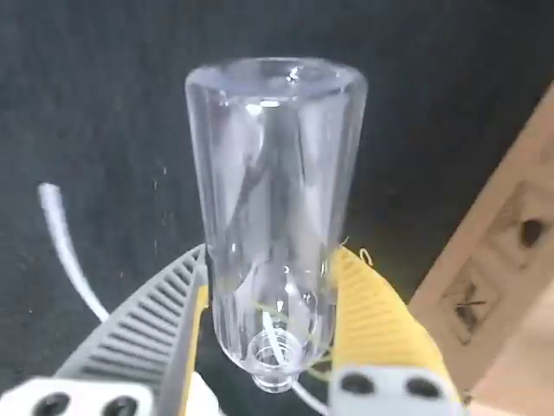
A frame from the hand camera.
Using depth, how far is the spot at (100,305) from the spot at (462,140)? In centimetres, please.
They're about 16.0cm apart.
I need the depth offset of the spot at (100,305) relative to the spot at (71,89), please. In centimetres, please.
Approximately 3.2cm.
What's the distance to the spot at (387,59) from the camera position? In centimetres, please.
That's 13.6cm.
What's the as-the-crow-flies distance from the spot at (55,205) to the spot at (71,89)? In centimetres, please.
Just about 4.5cm.
